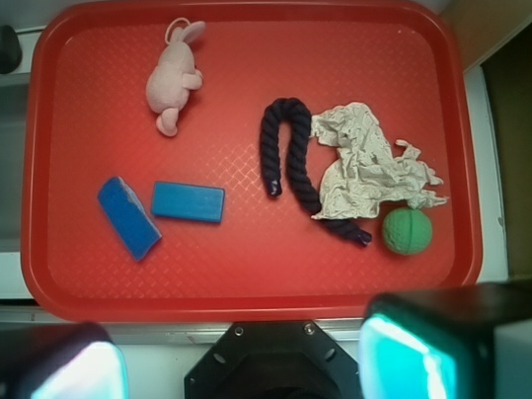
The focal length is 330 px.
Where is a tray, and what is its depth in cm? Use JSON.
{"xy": [241, 268], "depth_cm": 28.9}
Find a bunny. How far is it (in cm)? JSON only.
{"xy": [172, 77], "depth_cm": 27.8}
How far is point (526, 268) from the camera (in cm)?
28.3
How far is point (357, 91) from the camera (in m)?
0.308
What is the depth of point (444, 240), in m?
0.297
